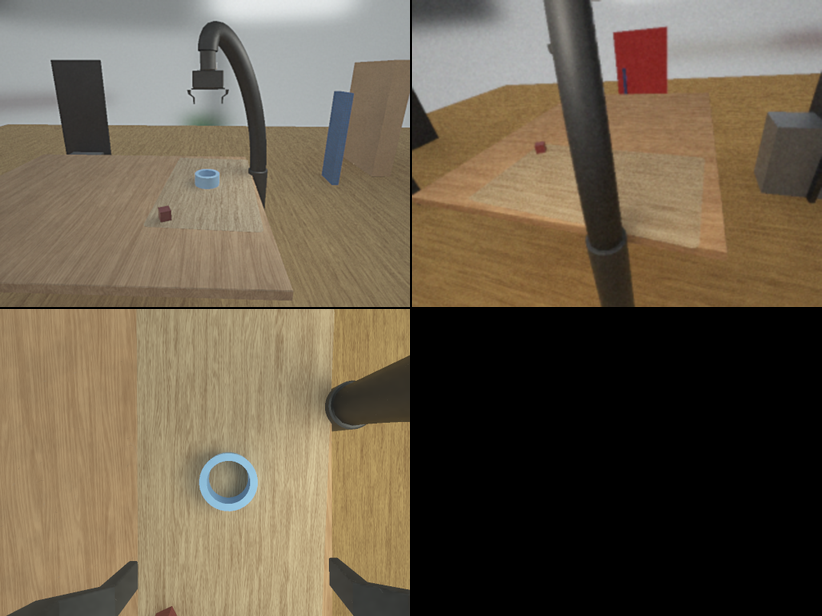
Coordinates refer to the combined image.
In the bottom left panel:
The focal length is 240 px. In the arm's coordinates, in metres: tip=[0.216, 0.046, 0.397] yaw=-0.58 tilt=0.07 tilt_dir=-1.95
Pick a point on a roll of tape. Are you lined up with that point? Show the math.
Roll of tape: at (231, 500)
Going straight down, the gripper lands at: (230, 478)
Gap right in the picture ~ 0.004 m
Gap up in the picture ~ -0.037 m
Picture right, in the arm's axes = (cos(yaw), sin(yaw)) = (cos(-0.58), sin(-0.58)) = (0.836, -0.548)
Picture up, in the arm's axes = (-sin(yaw), cos(yaw)) = (0.548, 0.836)
Move = gap right * picture right + gap up * picture up = 0.004 * (0.836, -0.548) + (-0.037) * (0.548, 0.836) = (-0.017, -0.033) m
New position = tip + move = (0.216, 0.046) + (-0.017, -0.033) = (0.199, 0.013) m
Length of the move = sqrt((-0.017)**2 + (-0.033)**2) = 0.037 m
Lined up (within 0.02 m)? 0.037 >= 0.02, so no
